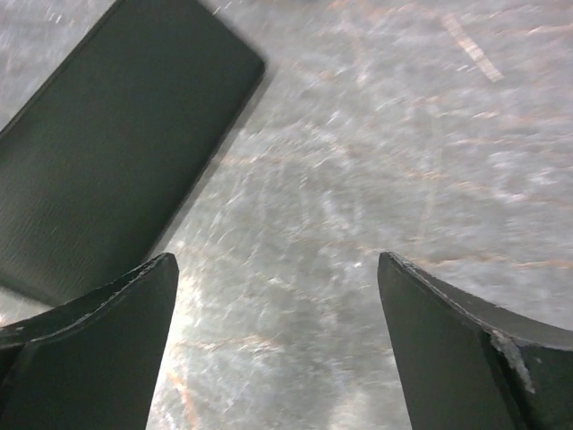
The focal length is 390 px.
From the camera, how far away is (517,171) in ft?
0.88

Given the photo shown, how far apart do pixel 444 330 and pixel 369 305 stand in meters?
0.16

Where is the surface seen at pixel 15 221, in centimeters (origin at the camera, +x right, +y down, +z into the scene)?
(-15.4, 0.4, 21.6)

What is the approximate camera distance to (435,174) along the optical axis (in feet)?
0.89

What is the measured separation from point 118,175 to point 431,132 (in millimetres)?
218

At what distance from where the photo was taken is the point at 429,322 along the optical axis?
10.0 cm

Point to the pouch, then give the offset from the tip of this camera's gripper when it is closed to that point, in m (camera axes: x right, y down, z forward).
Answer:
(100, 152), offset (-0.114, -0.057, 0.093)

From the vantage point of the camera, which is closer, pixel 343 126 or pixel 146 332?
pixel 146 332

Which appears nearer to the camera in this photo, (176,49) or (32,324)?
(32,324)

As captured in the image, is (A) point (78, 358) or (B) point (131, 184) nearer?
(A) point (78, 358)

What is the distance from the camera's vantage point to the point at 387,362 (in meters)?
0.23

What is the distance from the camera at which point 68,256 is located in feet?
0.74

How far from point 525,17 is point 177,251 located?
32.3 centimetres

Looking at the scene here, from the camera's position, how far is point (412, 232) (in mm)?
258

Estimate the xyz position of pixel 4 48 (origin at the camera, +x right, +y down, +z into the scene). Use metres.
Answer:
(-0.239, -0.140, 0.320)

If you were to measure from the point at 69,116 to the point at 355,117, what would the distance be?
0.633ft

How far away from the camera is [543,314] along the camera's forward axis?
23.9cm

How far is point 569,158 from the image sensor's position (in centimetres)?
27.0
